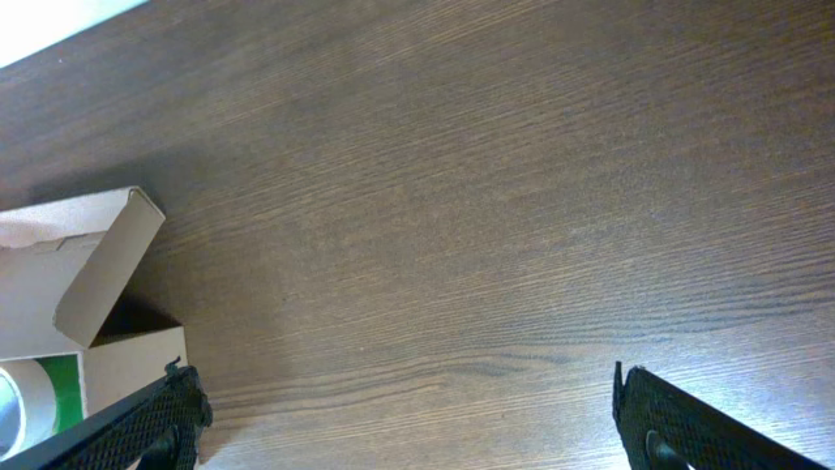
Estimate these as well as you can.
How do I get my jaws over to the pale tape roll located at (28,393)? Need all three directions.
A. 31.9 centimeters to the left, 19.3 centimeters down, 18.6 centimeters forward
B. 31.9 centimeters to the right, 19.3 centimeters up, 18.6 centimeters forward
C. 31.9 centimeters to the right, 19.3 centimeters down, 18.6 centimeters forward
D. 31.9 centimeters to the left, 19.3 centimeters up, 18.6 centimeters forward
=> A.
